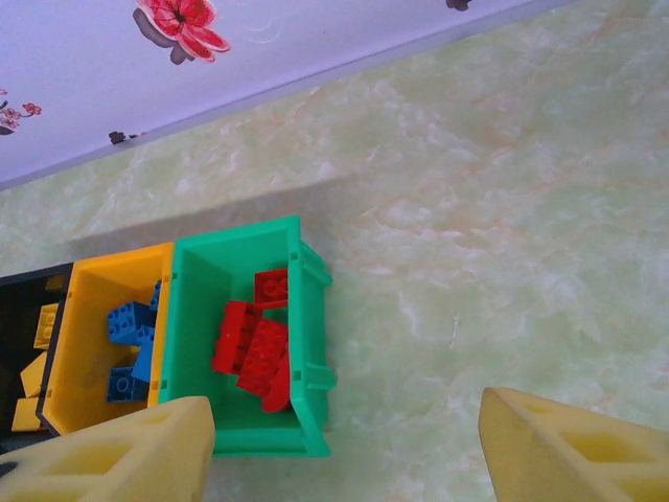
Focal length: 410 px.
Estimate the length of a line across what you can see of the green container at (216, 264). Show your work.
True span: about 18.4 cm
Edge pixels: (247, 226), (247, 455)
Span in pixels = 455 - 226 = 229 px
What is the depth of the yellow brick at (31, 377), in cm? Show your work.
True span: about 3.8 cm
Edge pixels: (27, 397), (35, 359)
Span in pixels = sqrt((35 - 27)^2 + (397 - 359)^2) = 39 px
Depth = focal length * true span / span in pixels = 410 * 3.8 / 39 = 39.9 cm
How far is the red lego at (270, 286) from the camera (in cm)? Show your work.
True span: about 3.5 cm
Edge pixels: (270, 271), (270, 307)
Span in pixels = 307 - 271 = 36 px
Depth = focal length * true span / span in pixels = 410 * 3.5 / 36 = 39.9 cm
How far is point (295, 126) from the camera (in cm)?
46.3
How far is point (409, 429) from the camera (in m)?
0.318
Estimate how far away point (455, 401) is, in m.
0.314
